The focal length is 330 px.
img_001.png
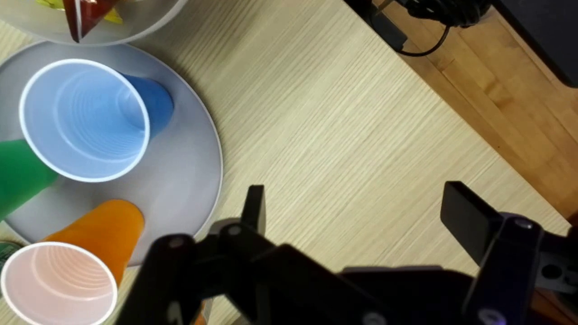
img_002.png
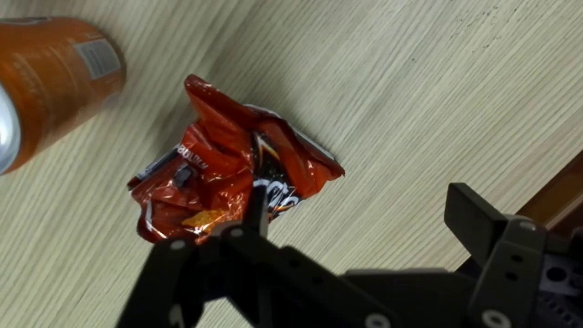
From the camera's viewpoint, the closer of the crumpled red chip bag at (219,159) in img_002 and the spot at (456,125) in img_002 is the crumpled red chip bag at (219,159) in img_002.
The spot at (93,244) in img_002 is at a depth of 258 mm.
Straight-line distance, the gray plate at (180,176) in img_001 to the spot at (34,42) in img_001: 195 mm.
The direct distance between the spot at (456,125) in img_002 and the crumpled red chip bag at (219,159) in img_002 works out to 175 mm.
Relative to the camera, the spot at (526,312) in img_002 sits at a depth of 71 mm.
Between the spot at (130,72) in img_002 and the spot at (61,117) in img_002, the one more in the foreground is the spot at (61,117) in img_002.
